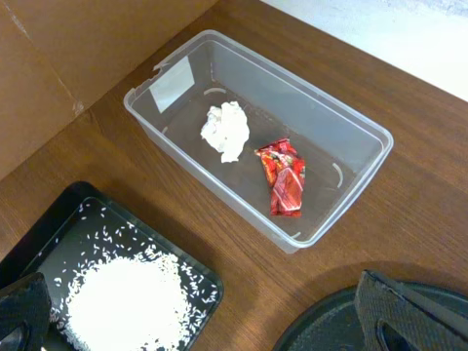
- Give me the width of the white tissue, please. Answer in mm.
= 69
